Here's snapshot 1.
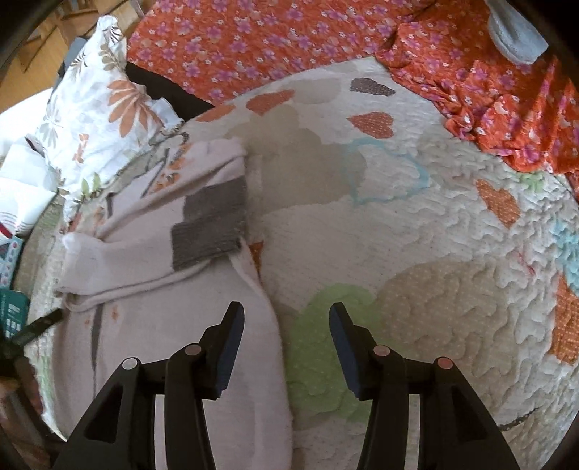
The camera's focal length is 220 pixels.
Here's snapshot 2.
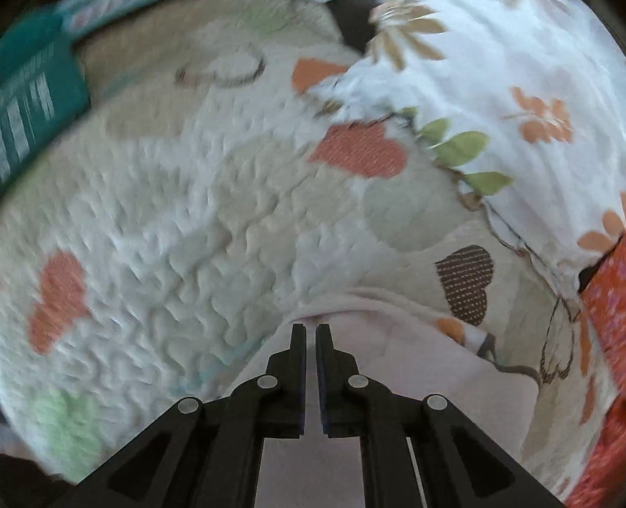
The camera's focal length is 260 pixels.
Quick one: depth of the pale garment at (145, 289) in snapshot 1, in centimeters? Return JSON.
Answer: {"answer_cm": 18.5}
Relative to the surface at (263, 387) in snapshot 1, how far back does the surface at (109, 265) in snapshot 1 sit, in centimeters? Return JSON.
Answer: {"answer_cm": 7.6}
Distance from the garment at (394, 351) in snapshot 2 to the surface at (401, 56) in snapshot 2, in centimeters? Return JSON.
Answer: {"answer_cm": 29.6}
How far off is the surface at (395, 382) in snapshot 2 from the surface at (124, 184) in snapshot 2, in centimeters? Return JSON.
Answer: {"answer_cm": 25.9}
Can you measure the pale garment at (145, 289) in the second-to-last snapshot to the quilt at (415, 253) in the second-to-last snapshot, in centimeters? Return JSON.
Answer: {"answer_cm": 24.1}
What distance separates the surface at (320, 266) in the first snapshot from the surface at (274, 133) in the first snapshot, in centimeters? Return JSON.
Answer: {"answer_cm": 19.2}
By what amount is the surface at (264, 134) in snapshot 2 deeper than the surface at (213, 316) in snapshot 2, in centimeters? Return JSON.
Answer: {"answer_cm": 5.8}
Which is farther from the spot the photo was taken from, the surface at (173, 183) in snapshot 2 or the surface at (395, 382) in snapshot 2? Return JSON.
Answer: {"answer": "surface at (173, 183) in snapshot 2"}
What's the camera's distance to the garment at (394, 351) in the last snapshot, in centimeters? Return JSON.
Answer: {"answer_cm": 15.4}
